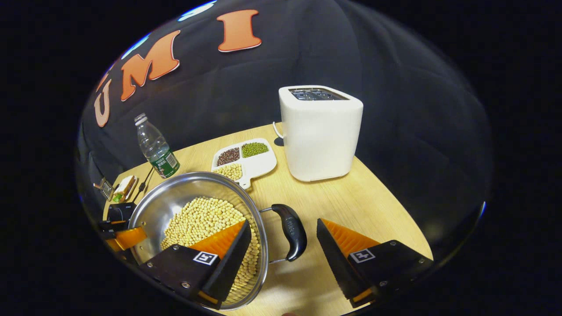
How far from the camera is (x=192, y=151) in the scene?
425 millimetres

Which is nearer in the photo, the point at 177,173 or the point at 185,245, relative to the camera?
the point at 185,245

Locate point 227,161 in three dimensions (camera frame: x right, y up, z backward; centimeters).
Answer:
(-13.5, 0.0, -33.0)

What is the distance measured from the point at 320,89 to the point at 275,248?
0.359 meters

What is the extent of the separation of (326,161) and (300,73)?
1.496ft

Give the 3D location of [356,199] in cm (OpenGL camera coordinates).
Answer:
(12.7, -7.4, -20.7)

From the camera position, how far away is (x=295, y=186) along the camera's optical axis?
253mm

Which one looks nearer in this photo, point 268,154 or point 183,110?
point 268,154

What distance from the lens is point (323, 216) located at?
19.5 cm

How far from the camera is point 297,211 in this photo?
0.208 meters

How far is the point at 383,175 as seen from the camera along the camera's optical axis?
1.895ft

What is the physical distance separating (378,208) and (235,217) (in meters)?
0.232

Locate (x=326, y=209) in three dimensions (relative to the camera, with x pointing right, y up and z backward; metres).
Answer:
(0.070, -0.087, -0.203)

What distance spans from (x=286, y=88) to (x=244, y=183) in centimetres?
25.1

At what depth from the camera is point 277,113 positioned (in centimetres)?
54.4

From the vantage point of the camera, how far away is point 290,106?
177 millimetres

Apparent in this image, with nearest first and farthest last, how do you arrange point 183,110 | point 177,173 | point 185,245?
point 185,245 → point 177,173 → point 183,110

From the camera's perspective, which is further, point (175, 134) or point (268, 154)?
point (175, 134)

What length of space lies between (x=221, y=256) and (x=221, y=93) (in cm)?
55.2

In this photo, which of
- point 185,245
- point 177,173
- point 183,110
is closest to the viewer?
point 185,245

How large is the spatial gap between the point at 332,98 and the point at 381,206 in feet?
0.750

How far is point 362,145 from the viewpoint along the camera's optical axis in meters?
0.636

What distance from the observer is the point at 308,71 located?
0.444 m
